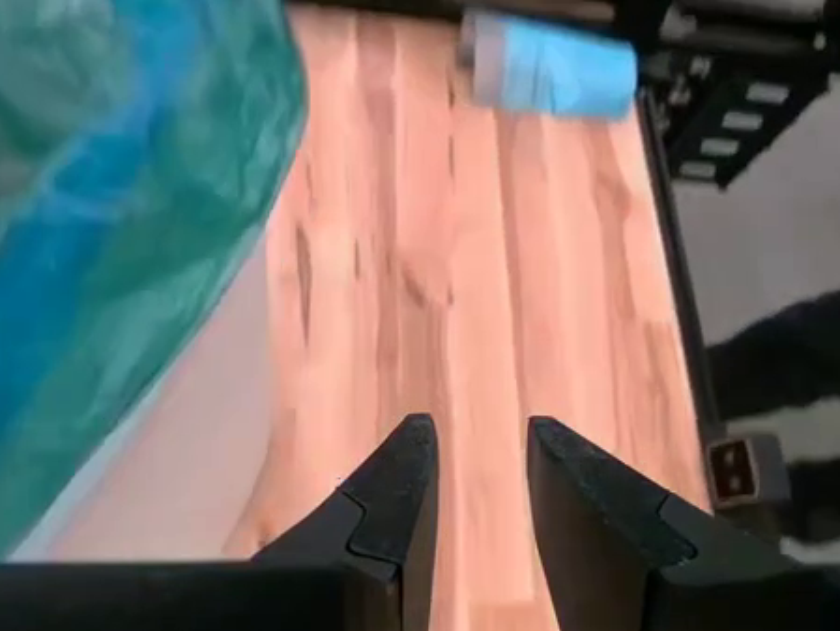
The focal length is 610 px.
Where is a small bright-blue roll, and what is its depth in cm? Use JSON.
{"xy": [552, 68], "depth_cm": 53.6}
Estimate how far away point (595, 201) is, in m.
0.523
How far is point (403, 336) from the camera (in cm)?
44.5
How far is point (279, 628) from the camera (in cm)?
3.5
